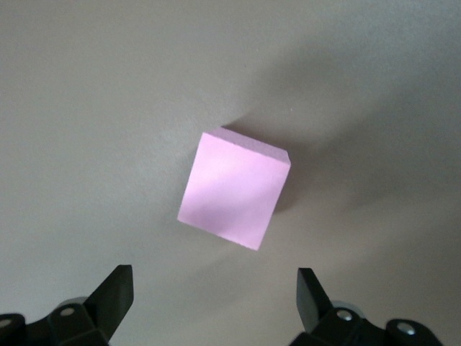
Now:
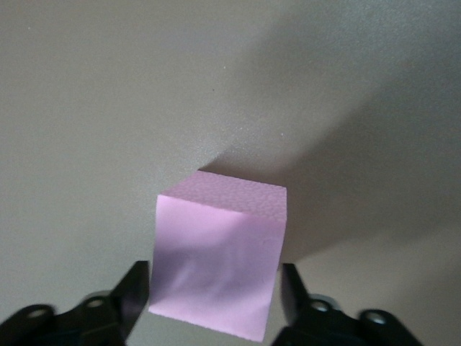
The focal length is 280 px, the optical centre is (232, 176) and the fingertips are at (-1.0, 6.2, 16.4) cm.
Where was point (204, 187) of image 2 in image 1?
[230, 136]
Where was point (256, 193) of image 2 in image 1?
[267, 148]
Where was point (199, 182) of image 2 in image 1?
[225, 133]
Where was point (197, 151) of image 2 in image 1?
[223, 112]
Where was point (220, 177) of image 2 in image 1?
[239, 135]
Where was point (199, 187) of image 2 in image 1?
[227, 136]
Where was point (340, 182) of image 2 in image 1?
[327, 153]
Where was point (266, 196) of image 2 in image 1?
[275, 151]
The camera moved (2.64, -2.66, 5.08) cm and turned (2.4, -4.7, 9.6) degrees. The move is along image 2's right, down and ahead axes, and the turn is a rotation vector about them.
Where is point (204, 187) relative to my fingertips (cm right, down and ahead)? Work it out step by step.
Same point in image 1: (230, 136)
Lens distortion: small
Without the rotation = (230, 136) rotated by (-2.4, 4.7, -9.6) degrees = (247, 147)
Disparity in x = 247 - 204 = 43 px
Pixels from centre = 247 - 232 = 15 px
Depth = (focal length × move right - pixels from centre × move ahead) / disparity = (280 × 2.64 - 15 × 5.08) / 43 = (739.2 - 76.2) / 43 = 663 / 43 = 15.4 cm
Right of the camera = (x - centre x) × depth / focal length = (204 - 232) × 15.4 / 280 = -1.5 cm
Down from the camera = (y - centre y) × depth / focal length = (187 - 176) × 15.4 / 280 = 0.6 cm
From the fingertips = (right, down, depth) - fingertips = (-1.5, 0.6, 15.4) - (-1.0, 6.2, 16.4) = (-0.5, -5.6, -1.0) cm
If I closed now, would that point be between the fingertips? no
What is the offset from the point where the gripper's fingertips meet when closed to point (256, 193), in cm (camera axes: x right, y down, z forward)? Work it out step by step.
Same point in image 1: (267, 148)
Lens distortion: small
Without the rotation = (267, 148) rotated by (-2.4, 4.7, -9.6) degrees = (286, 152)
Disparity in y = 152 - 193 = -41 px
Pixels from centre = 152 - 176 = -24 px
Depth = (focal length × move down - pixels from centre × move ahead) / disparity = (280 × (-2.66) - (-24) × 5.08) / (-41) = (-744.8 - (-121.92)) / (-41) = -622.88 / (-41) = 15.2 cm
Right of the camera = (x - centre x) × depth / focal length = (256 - 232) × 15.2 / 280 = 1.3 cm
Down from the camera = (y - centre y) × depth / focal length = (193 - 176) × 15.2 / 280 = 0.9 cm
From the fingertips = (right, down, depth) - fingertips = (1.3, 0.9, 15.2) - (-1.0, 6.2, 16.4) = (2.3, -5.3, -1.2) cm
If I closed now, would that point be between the fingertips? no
